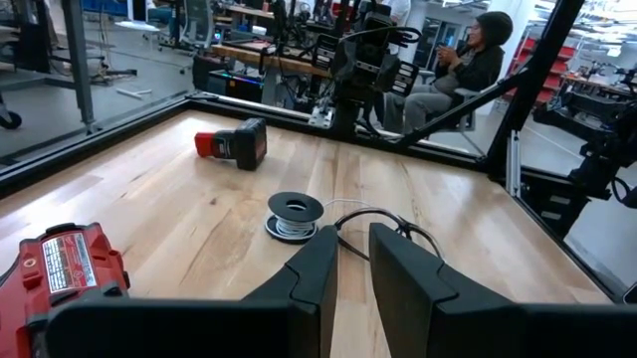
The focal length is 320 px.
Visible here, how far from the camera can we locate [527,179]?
75.7 centimetres

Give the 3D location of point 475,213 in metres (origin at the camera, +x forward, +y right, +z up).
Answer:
(0.536, 0.258, -0.053)

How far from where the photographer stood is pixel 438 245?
43.2 centimetres

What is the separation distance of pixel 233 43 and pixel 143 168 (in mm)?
2095

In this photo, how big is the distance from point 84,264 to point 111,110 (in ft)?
10.281

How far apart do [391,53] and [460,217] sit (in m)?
0.307

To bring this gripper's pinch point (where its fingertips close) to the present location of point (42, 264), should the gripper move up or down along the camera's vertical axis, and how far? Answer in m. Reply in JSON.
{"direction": "down", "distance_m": 0.038}

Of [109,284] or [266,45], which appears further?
[266,45]

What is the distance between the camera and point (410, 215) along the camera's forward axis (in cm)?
48.9

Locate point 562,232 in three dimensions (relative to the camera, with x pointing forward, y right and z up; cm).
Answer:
(80.2, 60.9, -12.7)

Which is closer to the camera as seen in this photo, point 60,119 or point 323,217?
point 323,217

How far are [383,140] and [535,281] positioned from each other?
1.393ft

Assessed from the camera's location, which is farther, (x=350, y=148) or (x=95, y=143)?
(x=350, y=148)

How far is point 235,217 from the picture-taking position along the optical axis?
16.00 inches

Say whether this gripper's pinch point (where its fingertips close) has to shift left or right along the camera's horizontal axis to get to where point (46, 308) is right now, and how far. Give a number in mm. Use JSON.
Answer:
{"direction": "left", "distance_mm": 177}

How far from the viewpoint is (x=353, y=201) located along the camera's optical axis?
0.494m

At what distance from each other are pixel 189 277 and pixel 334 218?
0.205 m

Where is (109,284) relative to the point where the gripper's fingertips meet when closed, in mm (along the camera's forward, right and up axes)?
(104, -151, -50)

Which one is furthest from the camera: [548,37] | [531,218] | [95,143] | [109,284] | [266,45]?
[266,45]

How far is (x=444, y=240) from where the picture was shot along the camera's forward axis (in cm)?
44.6

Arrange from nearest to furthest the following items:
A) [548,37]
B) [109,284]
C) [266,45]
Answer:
[109,284] < [548,37] < [266,45]

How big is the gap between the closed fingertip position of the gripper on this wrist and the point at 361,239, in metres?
0.310

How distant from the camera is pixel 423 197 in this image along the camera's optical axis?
55.5 cm

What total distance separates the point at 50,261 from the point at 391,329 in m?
0.248

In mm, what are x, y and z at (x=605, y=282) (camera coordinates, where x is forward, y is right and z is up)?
(409, 366, -130)

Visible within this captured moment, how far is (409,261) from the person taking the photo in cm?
7.5

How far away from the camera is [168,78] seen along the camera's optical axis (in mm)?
4040
